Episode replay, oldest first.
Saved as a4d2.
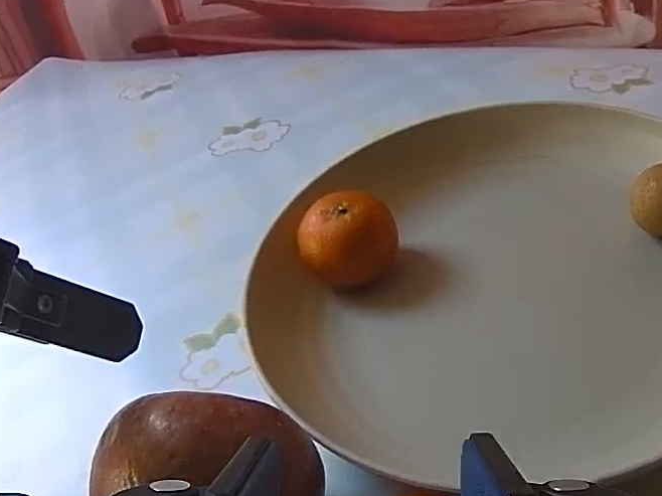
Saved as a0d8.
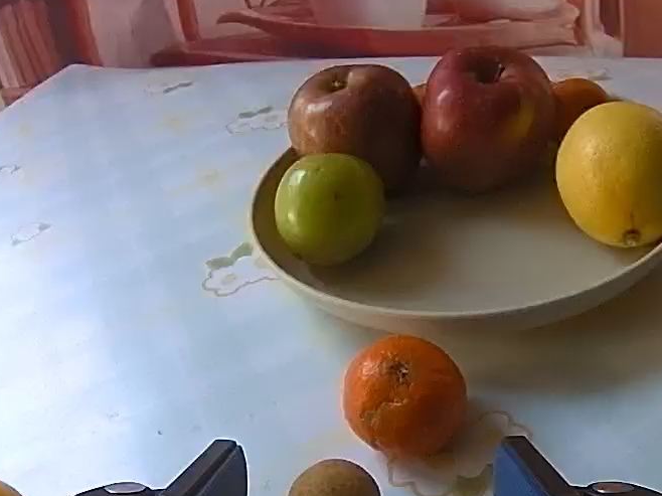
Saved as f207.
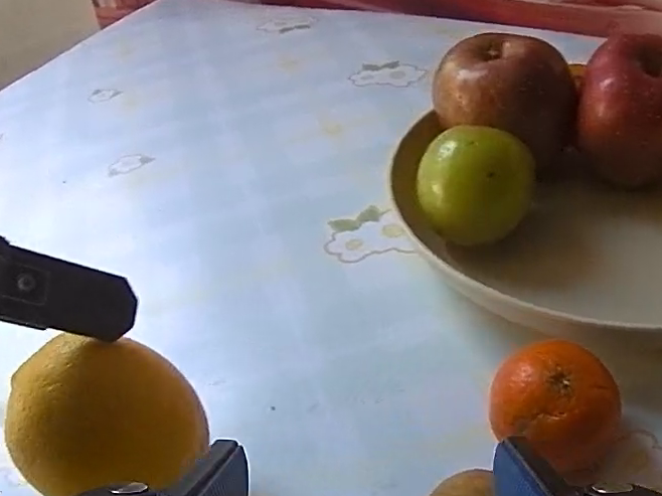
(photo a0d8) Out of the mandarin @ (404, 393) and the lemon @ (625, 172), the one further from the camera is the lemon.
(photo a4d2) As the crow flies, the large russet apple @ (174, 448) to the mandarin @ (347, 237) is 127 mm.
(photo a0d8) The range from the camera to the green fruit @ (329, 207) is 299 mm.
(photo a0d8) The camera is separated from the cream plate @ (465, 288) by 293 mm.
